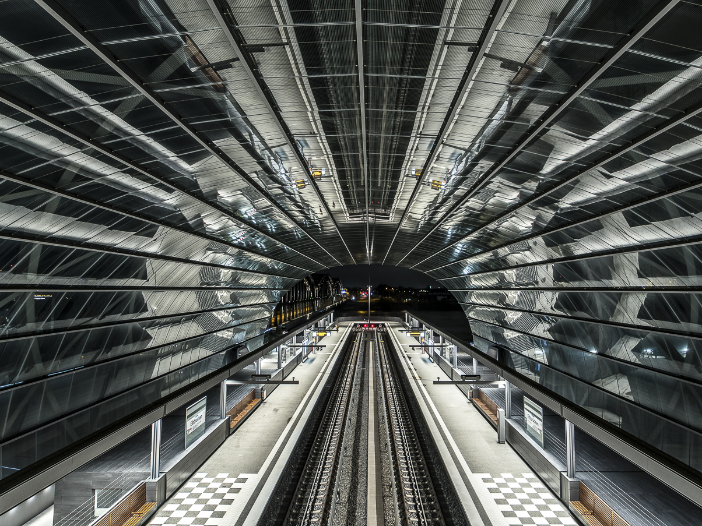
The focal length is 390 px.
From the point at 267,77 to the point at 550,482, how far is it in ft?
51.5

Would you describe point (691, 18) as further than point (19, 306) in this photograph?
No

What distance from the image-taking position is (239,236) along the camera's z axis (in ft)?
89.5

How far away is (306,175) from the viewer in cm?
1826

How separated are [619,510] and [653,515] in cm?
88

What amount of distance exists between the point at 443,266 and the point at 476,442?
1513 inches

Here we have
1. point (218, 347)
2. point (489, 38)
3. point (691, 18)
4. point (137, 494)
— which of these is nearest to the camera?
point (691, 18)

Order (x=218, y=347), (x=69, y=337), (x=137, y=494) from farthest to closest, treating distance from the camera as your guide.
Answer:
1. (x=218, y=347)
2. (x=69, y=337)
3. (x=137, y=494)

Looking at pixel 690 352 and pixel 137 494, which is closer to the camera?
pixel 137 494

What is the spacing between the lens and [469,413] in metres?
21.7

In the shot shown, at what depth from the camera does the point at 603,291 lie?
2237cm

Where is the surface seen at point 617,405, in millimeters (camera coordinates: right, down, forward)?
(13999, 7457, 20024)

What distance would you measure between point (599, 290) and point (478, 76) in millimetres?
18404

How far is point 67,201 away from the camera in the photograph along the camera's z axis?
45.9ft

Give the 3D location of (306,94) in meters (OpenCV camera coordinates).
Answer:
(-1.27, -4.91, 11.20)

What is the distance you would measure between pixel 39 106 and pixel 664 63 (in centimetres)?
1392

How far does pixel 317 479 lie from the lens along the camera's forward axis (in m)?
14.6

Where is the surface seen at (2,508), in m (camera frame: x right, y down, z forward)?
(-5.91, 4.18, 6.62)

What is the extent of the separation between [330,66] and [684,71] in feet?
25.3

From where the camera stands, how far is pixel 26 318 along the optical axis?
17.1 m

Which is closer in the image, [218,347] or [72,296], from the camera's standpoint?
[72,296]

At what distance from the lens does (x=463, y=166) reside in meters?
16.4

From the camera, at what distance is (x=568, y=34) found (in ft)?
25.5
